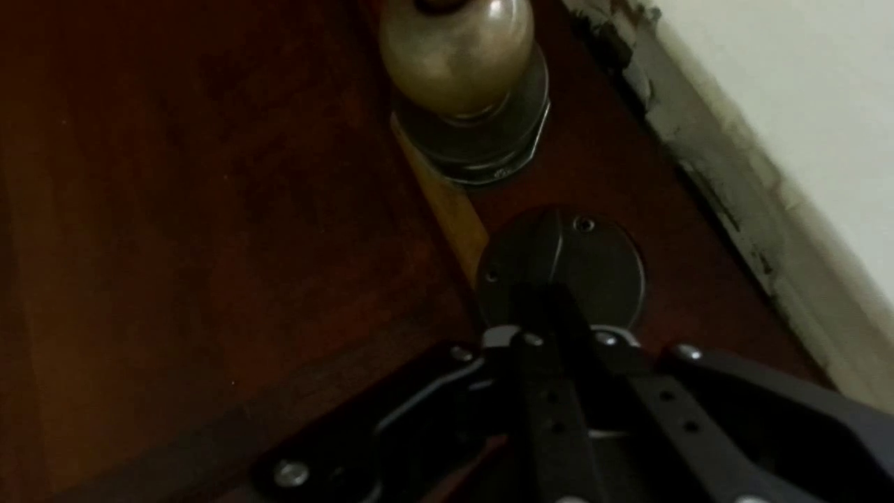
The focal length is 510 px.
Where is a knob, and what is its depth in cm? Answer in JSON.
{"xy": [455, 42], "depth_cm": 16.3}
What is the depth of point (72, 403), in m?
0.260
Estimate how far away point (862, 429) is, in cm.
9.4
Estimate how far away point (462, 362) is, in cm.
11.6
